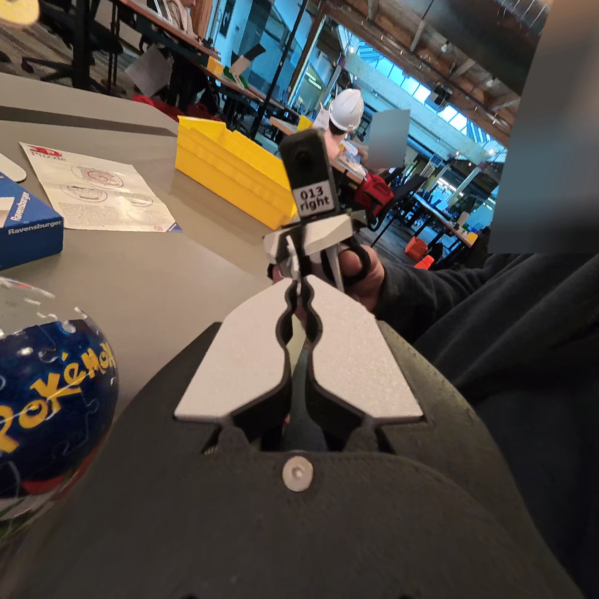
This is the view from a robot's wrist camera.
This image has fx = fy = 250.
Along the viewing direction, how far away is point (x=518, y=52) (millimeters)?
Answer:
2924 millimeters
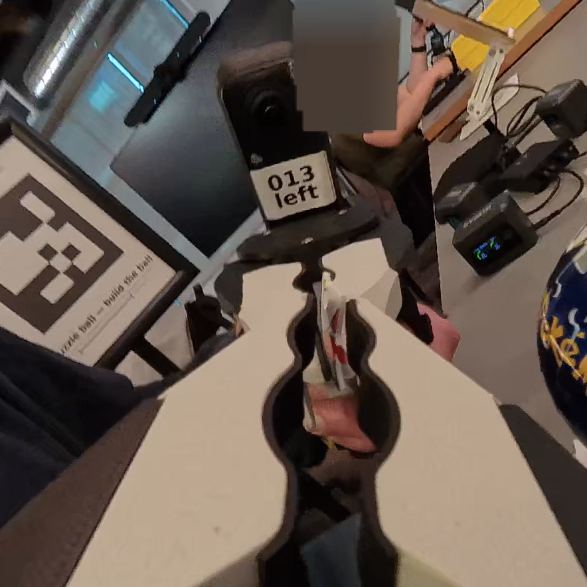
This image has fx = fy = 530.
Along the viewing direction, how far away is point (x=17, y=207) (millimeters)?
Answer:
719 millimeters
